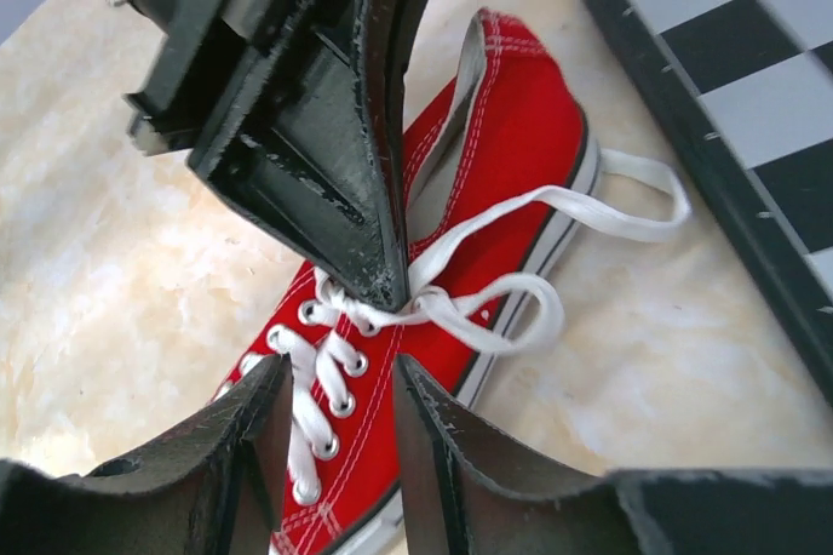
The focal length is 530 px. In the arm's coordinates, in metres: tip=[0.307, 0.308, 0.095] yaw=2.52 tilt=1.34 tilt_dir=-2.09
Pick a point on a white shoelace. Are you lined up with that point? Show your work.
White shoelace: at (328, 362)
Going straight down, the gripper lands at: (383, 400)
Offset right in the picture ≈ -0.019 m
Offset up in the picture ≈ 0.014 m
Picture right, in the arm's axes = (cos(yaw), sin(yaw)) = (cos(2.52), sin(2.52)) = (-0.813, 0.582)
Picture up, in the arm's axes = (-sin(yaw), cos(yaw)) = (-0.582, -0.813)
Move = offset right × picture right + offset up × picture up = -0.019 × (-0.813, 0.582) + 0.014 × (-0.582, -0.813) = (0.007, -0.022) m
Goal = tip + move = (0.307, 0.308) + (0.007, -0.022) = (0.314, 0.286) m
Distance to move = √(0.007² + (-0.022)²) = 0.023 m
Lined up (within 0.02 m)? 0.023 ≥ 0.02, so no
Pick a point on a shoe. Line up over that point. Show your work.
Shoe: at (507, 162)
Going straight down, the gripper lands at: (383, 400)
Offset right in the picture ≈ 0.053 m
Offset up in the picture ≈ 0.076 m
Picture right, in the arm's axes = (cos(yaw), sin(yaw)) = (cos(2.52), sin(2.52)) = (-0.813, 0.582)
Picture up, in the arm's axes = (-sin(yaw), cos(yaw)) = (-0.582, -0.813)
Move = offset right × picture right + offset up × picture up = 0.053 × (-0.813, 0.582) + 0.076 × (-0.582, -0.813) = (-0.087, -0.031) m
Goal = tip + move = (0.307, 0.308) + (-0.087, -0.031) = (0.220, 0.277) m
Distance to move = √((-0.087)² + (-0.031)²) = 0.092 m
Lined up before the move (within 0.02 m)? 0.092 ≥ 0.02, so no
